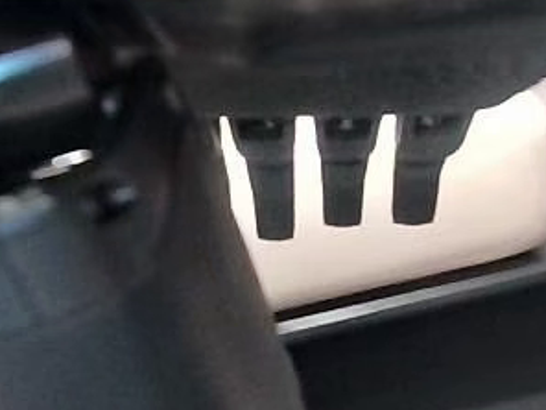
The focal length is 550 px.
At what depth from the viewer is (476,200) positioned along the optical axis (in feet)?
1.347

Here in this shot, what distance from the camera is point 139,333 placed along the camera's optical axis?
2.05 inches

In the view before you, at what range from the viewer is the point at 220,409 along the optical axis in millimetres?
59

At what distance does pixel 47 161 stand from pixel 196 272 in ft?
0.056

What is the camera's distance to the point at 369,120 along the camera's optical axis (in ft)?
0.356

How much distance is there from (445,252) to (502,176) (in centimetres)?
6.8

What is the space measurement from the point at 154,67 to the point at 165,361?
29mm

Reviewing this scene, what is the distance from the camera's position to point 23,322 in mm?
49

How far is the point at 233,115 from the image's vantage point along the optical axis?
7.3 centimetres

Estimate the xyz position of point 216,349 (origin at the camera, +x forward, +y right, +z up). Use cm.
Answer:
(5.8, -0.6, -1.5)

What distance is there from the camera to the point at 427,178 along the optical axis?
13.2 cm

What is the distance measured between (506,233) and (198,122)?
40.0 centimetres

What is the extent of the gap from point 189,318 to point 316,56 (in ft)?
0.093

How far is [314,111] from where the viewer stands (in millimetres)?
72

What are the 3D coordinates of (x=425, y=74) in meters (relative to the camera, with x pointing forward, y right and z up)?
(0.060, 0.016, 0.013)

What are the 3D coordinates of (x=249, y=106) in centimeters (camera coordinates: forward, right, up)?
(6.8, -0.3, 1.2)

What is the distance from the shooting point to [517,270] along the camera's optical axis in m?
0.413
